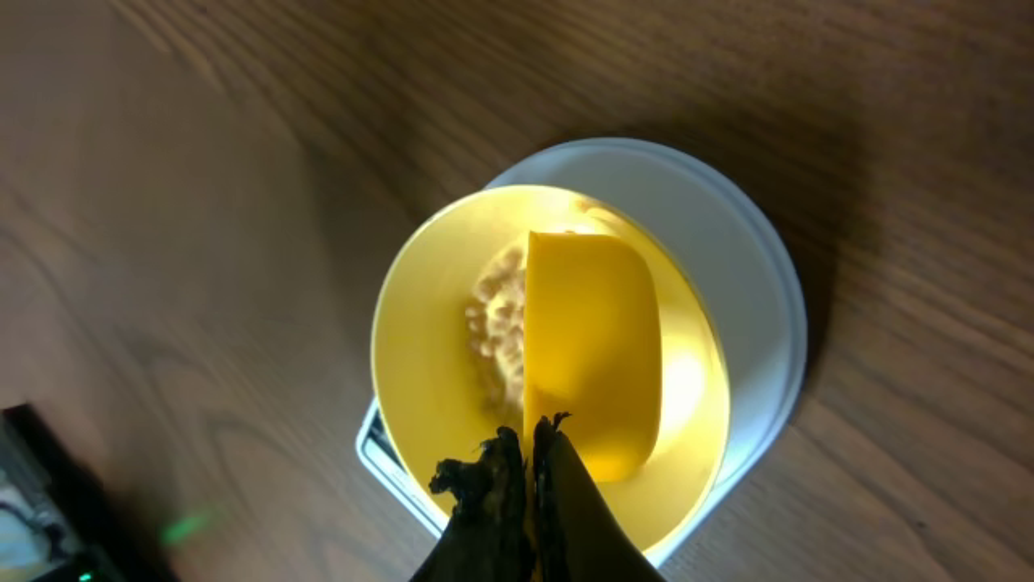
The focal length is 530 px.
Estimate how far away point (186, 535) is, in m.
0.408
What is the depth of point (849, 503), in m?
0.199
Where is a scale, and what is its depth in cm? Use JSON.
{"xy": [637, 175], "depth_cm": 18.3}
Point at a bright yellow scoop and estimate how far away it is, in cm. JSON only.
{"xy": [590, 304], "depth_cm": 12.1}
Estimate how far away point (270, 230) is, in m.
0.325
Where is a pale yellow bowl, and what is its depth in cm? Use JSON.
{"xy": [440, 419], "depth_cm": 20.0}
